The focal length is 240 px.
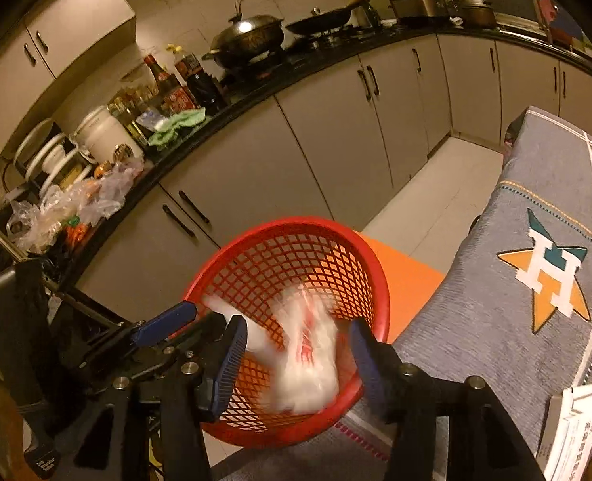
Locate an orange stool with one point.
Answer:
(405, 277)

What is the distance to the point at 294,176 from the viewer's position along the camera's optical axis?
2.516ft

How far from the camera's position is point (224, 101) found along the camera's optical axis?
60.9cm

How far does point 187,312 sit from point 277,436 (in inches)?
4.67

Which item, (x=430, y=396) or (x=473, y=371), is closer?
(x=430, y=396)

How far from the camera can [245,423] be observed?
150 mm

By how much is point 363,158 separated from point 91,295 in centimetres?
107.1

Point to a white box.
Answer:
(571, 432)

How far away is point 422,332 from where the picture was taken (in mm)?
129

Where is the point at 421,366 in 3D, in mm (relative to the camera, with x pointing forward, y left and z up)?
(116, -75, -74)

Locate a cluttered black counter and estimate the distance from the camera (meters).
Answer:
(207,115), 0.588 meters

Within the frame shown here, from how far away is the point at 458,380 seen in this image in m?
0.101

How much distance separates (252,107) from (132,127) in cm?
41.5

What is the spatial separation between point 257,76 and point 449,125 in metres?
1.265

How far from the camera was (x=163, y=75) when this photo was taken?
533mm

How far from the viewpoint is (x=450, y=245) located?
90.7 centimetres

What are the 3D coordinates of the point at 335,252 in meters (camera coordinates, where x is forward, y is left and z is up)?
(0.241, -0.039, -0.012)

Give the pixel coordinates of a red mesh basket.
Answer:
[286,238]

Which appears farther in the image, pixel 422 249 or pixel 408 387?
pixel 422 249

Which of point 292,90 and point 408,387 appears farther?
point 292,90

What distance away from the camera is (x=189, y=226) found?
2.058ft
